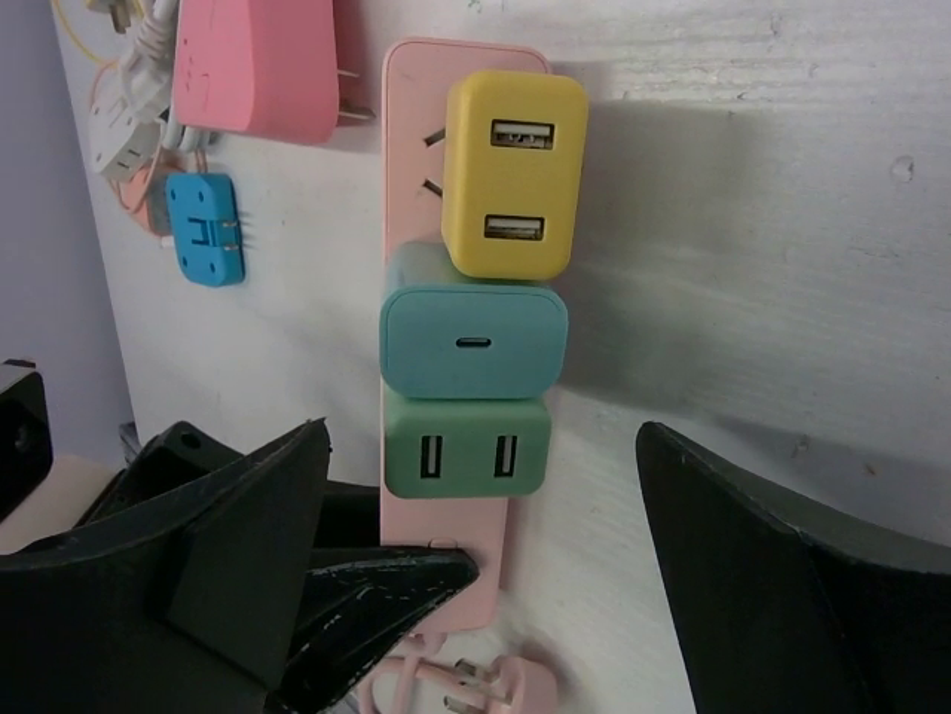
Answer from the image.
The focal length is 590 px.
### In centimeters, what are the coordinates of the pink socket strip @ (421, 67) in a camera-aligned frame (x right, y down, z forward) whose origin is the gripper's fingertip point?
[-1.5, -9.1, -0.7]

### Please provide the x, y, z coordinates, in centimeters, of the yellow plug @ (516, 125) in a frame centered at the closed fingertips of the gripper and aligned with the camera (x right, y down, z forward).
[0.7, -6.4, -3.7]

